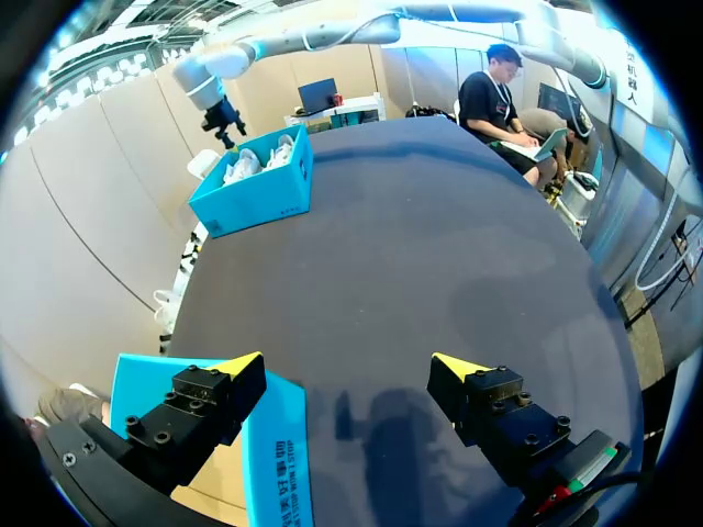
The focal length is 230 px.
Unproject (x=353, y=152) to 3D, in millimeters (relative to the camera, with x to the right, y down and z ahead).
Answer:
(14, -411, 743)

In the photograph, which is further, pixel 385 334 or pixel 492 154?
pixel 492 154

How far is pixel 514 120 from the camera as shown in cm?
104.4

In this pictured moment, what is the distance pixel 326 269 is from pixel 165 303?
1435 mm

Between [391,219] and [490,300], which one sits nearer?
[490,300]

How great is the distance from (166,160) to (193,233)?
0.832m

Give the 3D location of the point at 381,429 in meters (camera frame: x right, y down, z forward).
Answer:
(0.043, 0.210, 0.249)

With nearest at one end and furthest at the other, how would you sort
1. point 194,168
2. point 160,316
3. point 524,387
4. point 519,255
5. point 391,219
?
point 524,387 → point 519,255 → point 391,219 → point 160,316 → point 194,168

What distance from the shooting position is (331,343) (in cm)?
34.2

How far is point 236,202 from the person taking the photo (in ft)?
1.663

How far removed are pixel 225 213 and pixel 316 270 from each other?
1.013ft

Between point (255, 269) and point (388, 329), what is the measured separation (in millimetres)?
307

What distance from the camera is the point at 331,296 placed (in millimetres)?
394

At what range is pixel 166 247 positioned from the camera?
1.541 meters

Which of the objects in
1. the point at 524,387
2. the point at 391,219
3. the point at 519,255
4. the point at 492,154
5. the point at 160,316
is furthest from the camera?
the point at 160,316

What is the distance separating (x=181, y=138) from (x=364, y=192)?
2.476 meters

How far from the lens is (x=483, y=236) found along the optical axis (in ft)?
1.349

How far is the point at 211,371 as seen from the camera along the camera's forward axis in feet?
0.242

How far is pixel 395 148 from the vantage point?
2.331 ft

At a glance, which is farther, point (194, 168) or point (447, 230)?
point (194, 168)

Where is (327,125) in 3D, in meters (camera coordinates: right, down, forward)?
(-0.195, -1.316, 1.836)

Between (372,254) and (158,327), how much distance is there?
1.690 m

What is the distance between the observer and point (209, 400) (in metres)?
0.061
